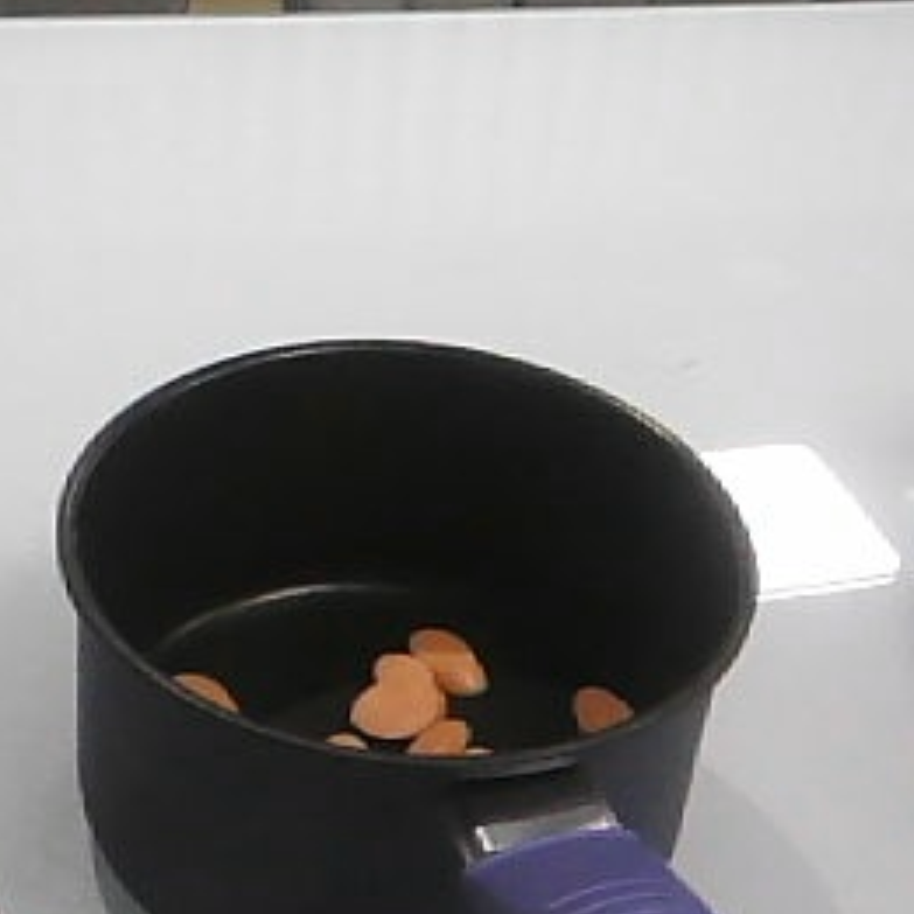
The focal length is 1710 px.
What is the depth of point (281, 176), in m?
0.78
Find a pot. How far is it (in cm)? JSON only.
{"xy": [302, 506], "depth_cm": 50.9}
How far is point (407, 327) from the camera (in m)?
0.68
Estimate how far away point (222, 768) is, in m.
0.37
